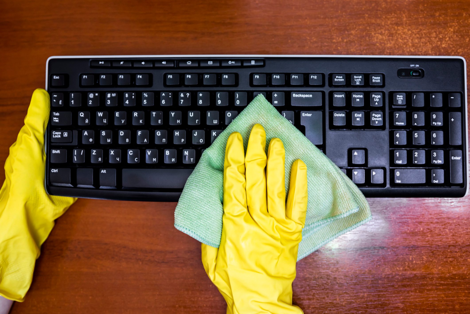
- the spacebar at (x=155, y=178) → the green microfiber cloth at (x=321, y=173) length: 17.2 centimetres
- the spacebar distance to camera: 37.6 centimetres
- the green microfiber cloth distance from viewpoint: 35.9 centimetres
- depth to the surface at (x=342, y=88): 37.1 centimetres
- the surface at (x=251, y=255) camera depth: 35.9 centimetres
